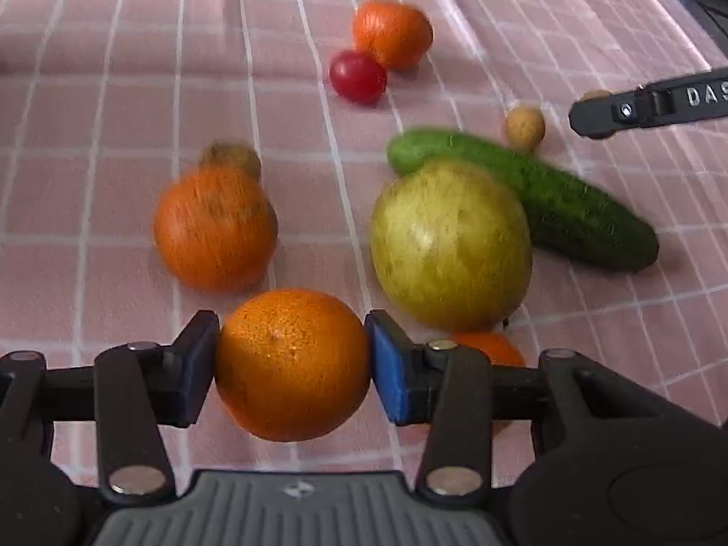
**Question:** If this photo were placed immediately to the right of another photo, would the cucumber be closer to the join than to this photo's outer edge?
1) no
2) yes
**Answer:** 1) no

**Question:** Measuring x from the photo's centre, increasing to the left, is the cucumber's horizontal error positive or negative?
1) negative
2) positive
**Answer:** 1) negative

